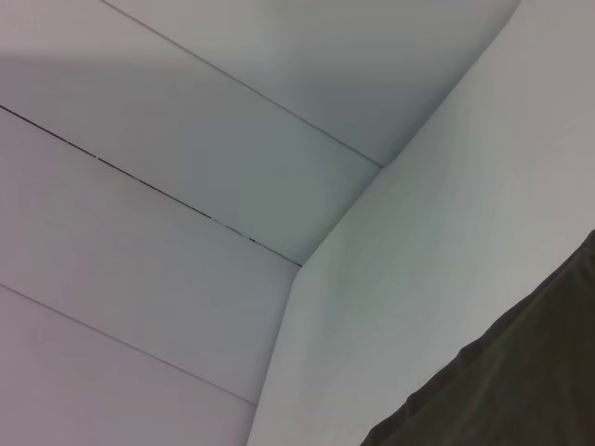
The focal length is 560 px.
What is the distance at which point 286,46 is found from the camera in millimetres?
1027

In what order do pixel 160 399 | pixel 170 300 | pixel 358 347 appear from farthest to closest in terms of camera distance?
pixel 170 300 → pixel 160 399 → pixel 358 347

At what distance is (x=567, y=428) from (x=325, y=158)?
0.85m

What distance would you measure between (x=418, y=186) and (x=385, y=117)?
0.23 metres

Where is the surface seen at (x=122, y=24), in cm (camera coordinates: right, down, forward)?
(-33.7, -37.4, 105.9)

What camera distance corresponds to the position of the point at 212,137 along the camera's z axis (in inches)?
46.65

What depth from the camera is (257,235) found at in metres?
1.34

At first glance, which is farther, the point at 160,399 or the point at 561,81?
the point at 160,399

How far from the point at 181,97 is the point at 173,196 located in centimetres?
26.6

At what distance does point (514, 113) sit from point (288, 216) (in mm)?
657

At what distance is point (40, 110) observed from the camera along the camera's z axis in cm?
122.0

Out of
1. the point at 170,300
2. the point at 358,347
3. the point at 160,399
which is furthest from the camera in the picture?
the point at 170,300

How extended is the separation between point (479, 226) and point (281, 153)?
0.61 metres

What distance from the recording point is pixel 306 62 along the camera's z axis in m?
1.04

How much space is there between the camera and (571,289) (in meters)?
0.42

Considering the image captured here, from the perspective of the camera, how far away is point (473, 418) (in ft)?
1.57

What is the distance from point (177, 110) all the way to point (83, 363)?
521mm

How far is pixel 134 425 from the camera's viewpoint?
3.229 ft

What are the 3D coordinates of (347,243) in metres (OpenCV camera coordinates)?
(0.087, 0.037, 1.116)

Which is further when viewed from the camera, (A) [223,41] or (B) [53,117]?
(B) [53,117]

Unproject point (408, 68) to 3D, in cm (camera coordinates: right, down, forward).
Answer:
(18.8, -28.1, 101.0)

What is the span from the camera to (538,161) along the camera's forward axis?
59.8 cm

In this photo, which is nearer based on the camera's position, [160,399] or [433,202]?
[433,202]
